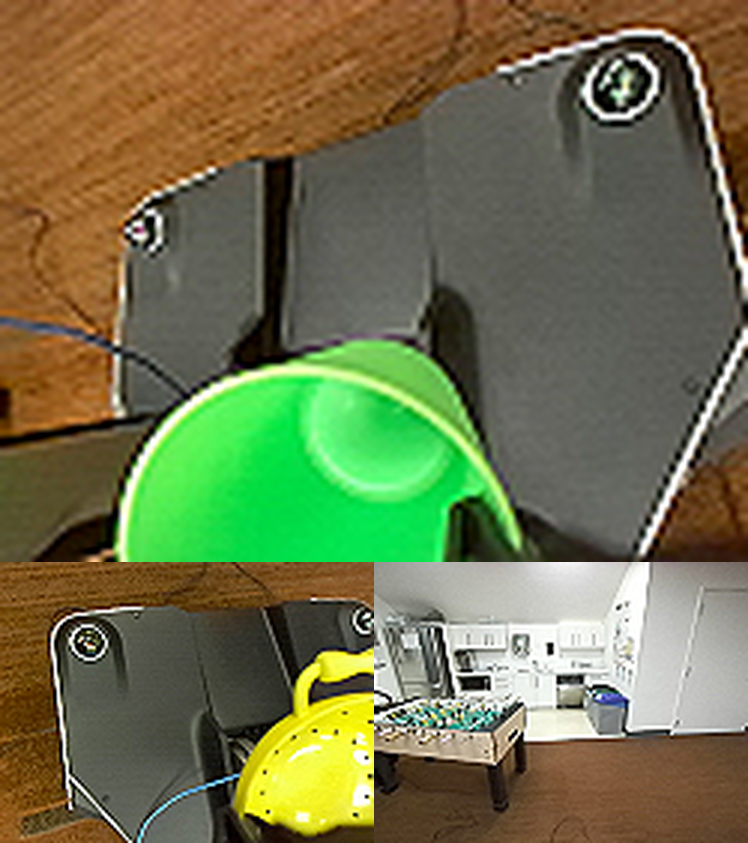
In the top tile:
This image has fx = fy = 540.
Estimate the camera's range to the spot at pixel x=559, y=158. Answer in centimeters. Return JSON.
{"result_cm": 42.7}
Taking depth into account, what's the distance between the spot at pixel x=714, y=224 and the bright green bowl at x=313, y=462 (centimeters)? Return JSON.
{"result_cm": 33.7}
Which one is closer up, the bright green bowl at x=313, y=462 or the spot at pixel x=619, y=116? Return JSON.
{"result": "bright green bowl at x=313, y=462"}
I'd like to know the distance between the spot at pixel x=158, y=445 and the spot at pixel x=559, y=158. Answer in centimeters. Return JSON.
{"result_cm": 38.7}
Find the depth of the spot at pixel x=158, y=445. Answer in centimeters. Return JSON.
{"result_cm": 12.2}
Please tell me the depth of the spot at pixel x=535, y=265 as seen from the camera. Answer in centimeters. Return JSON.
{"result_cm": 42.2}
